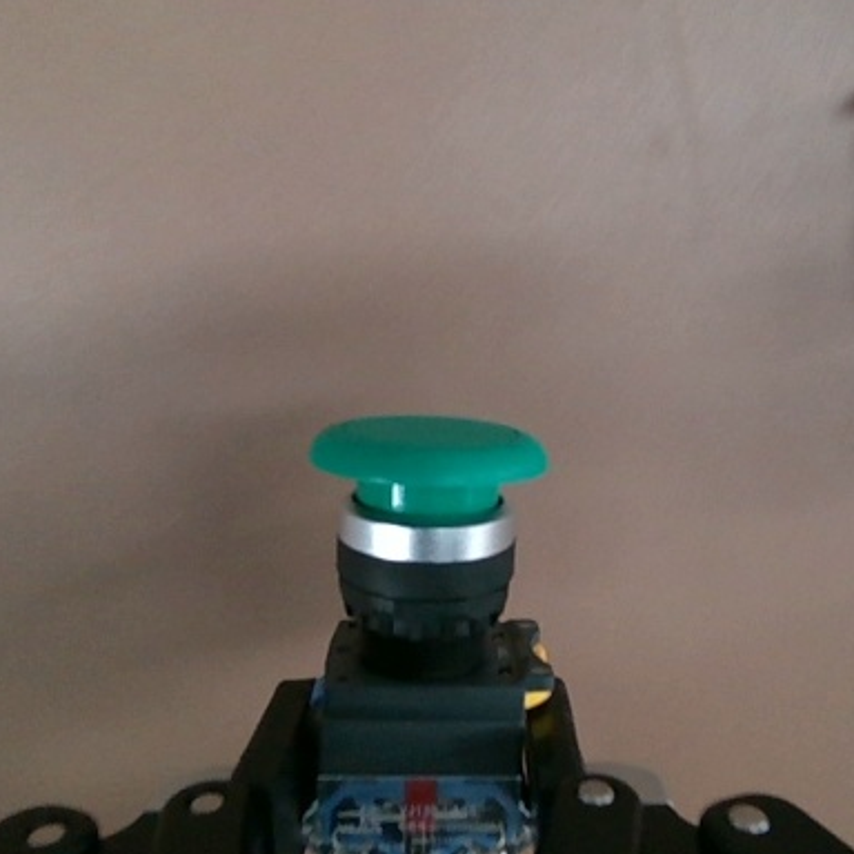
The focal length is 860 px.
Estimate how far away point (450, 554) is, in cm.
13.1
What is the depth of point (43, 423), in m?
0.304
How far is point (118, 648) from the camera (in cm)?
32.4
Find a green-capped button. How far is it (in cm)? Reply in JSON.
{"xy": [423, 468], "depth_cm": 13.1}
